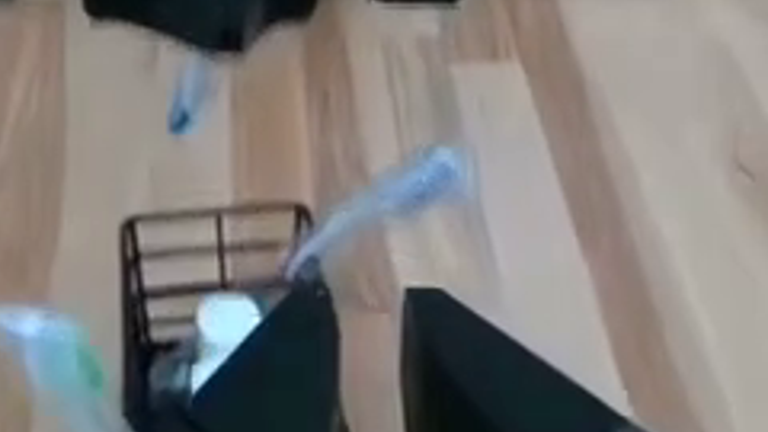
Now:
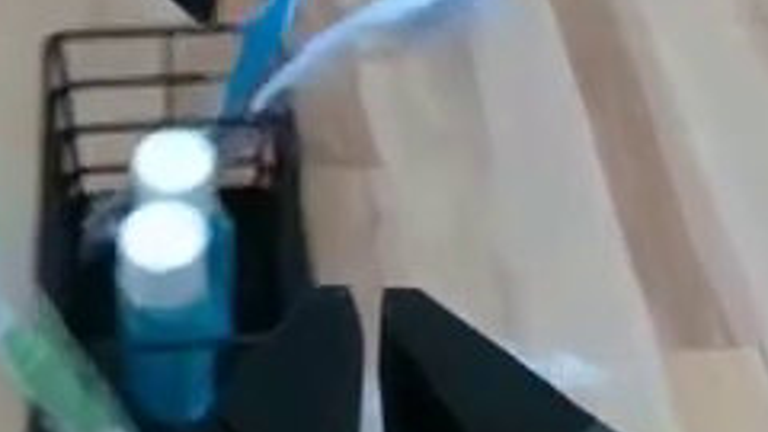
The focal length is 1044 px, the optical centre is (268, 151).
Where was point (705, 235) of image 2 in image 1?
[690, 363]
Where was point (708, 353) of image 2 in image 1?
out of view
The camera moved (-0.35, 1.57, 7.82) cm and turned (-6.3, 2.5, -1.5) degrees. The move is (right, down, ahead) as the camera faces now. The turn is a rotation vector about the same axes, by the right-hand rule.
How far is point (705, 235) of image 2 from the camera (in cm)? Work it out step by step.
Match in image 1: (690, 363)
Lens distortion: small
With the camera's turn undone = (690, 363) rotated by (6.3, -2.5, 1.5) degrees = (627, 253)
Parallax in x = 627 − 705 = -78 px
Pixels from centre = 627 − 268 = 359 px
Depth = (focal length × move right − pixels from centre × move ahead) ÷ parallax = (1044 × (-0.35) − 359 × 7.82) ÷ (-78) = (-365.4 − 2807.38) ÷ (-78) = -3172.78 ÷ (-78) = 40.7 cm
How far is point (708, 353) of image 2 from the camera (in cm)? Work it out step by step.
Match in image 1: out of view, so can't triangulate
Estimated depth ≈ 37.8 cm
